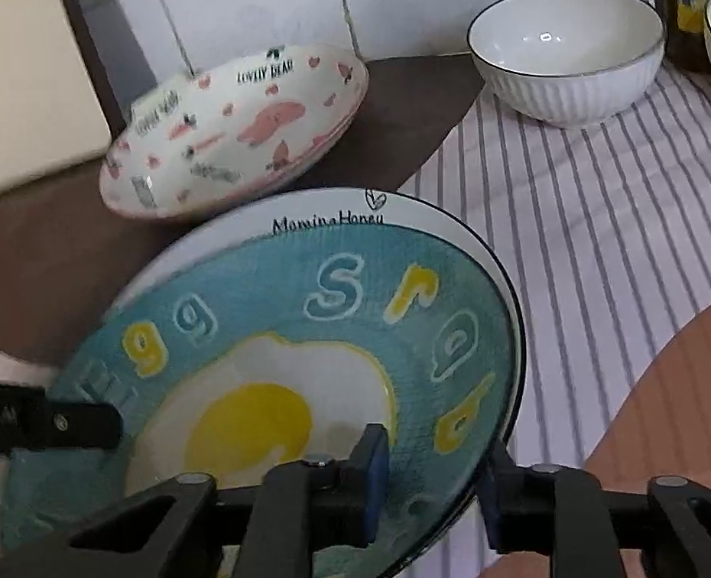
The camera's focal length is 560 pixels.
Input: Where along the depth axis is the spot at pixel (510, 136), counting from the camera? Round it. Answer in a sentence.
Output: The camera is separated from the spot at pixel (510, 136) by 32 centimeters.
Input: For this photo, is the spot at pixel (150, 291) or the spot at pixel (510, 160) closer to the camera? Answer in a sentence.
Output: Of the spot at pixel (150, 291) and the spot at pixel (510, 160), the lower depth value goes to the spot at pixel (150, 291).
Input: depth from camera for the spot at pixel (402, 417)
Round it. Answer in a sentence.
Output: From the viewpoint of this photo, the spot at pixel (402, 417) is 18 centimeters away.
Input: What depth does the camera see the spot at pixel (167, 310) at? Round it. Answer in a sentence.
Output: Along the camera's viewing axis, the spot at pixel (167, 310) is 23 centimeters out.
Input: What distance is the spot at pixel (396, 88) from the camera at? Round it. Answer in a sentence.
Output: The spot at pixel (396, 88) sits 39 centimeters from the camera.
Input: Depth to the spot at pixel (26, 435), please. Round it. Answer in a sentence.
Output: The depth of the spot at pixel (26, 435) is 15 centimeters.
